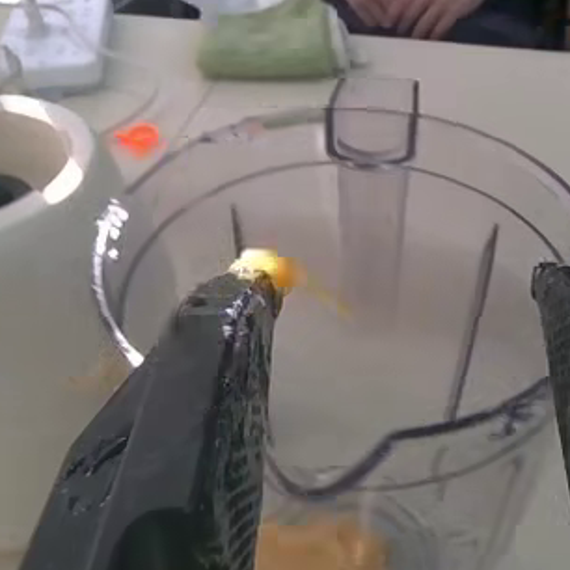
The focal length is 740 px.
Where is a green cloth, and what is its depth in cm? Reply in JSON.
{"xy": [293, 40], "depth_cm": 67.3}
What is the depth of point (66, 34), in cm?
68.2
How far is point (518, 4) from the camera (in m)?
1.003
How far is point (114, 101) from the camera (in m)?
0.639
